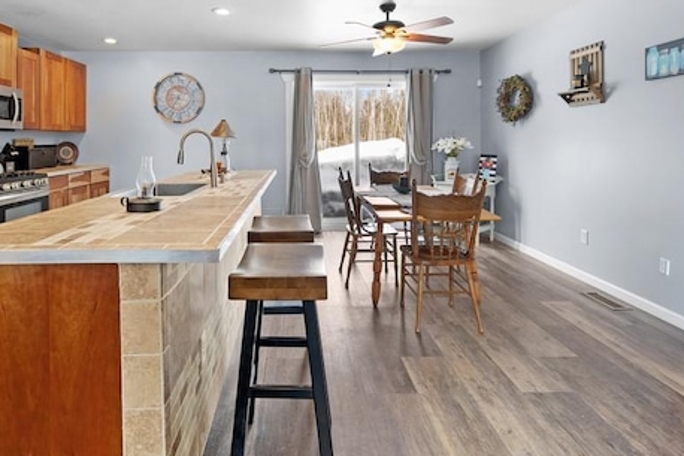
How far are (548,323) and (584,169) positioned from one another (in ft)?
6.04

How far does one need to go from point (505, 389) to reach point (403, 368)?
510 millimetres

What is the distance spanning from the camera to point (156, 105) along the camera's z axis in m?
7.17

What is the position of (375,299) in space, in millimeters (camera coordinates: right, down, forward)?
(238, 522, 4181)

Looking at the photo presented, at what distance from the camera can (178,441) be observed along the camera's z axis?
1675mm

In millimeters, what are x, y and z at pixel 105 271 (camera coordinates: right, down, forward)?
(-631, 115, 1469)

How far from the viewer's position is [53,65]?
6001 millimetres

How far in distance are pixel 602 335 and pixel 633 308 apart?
0.79m

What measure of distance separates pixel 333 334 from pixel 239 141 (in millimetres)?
4430

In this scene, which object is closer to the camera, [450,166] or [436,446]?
[436,446]

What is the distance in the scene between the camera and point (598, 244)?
4868 millimetres

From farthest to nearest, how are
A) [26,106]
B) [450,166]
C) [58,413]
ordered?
[450,166] > [26,106] > [58,413]

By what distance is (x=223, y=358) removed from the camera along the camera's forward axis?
2783 mm

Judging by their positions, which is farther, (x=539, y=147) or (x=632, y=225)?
(x=539, y=147)

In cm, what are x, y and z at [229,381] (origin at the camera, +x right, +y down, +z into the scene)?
(-56, 77, 280)

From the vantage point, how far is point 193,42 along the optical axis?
653 cm

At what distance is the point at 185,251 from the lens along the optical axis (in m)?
1.43

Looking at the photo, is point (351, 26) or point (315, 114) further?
point (315, 114)

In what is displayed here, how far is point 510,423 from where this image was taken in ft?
8.05

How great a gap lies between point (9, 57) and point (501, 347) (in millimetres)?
4881

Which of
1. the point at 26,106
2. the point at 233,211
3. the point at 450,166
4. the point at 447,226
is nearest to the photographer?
the point at 233,211

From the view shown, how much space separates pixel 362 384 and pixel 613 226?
112 inches

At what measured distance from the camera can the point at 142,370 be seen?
149 cm
